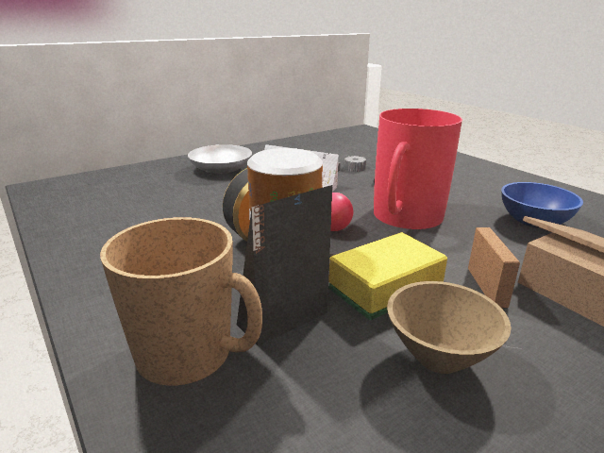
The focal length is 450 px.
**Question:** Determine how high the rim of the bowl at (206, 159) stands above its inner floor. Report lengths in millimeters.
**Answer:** 24 millimeters.

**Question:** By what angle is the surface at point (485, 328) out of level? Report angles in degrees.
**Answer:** 59 deg.

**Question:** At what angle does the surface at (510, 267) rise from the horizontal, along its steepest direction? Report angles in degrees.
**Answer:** 89 deg.

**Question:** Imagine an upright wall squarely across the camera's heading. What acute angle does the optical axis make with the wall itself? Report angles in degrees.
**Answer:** 64 deg.

